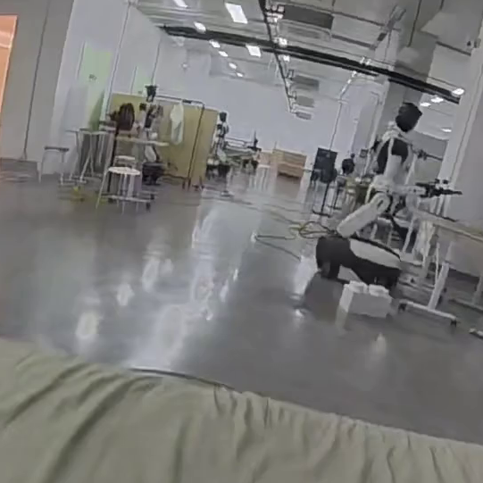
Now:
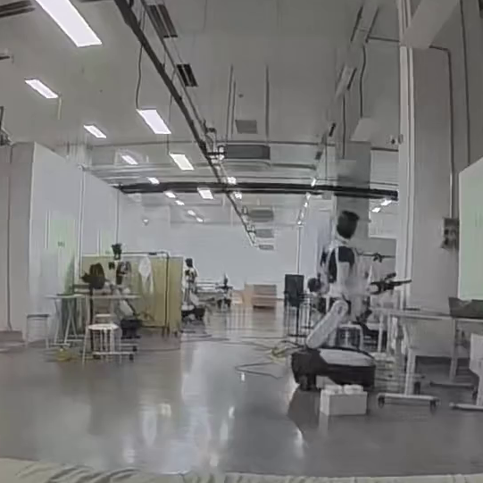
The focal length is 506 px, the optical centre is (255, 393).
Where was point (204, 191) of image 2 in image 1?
[252, 47]
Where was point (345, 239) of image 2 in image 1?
[402, 132]
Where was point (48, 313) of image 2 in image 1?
[68, 147]
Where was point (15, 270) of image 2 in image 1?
[39, 99]
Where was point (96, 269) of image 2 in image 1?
[126, 109]
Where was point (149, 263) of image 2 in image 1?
[182, 111]
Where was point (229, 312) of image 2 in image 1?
[252, 174]
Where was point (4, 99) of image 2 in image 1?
out of view
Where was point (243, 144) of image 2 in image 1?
[304, 8]
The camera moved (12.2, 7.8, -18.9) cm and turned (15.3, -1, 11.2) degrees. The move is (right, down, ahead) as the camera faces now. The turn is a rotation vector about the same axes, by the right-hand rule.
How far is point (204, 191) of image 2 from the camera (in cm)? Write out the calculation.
In image 1: (252, 47)
Lens distortion: too large to triangulate
Depth by eye ≈ 696.4 cm
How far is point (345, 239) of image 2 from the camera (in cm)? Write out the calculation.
In image 1: (402, 132)
Lens distortion: too large to triangulate
Depth by eye ≈ 418.5 cm
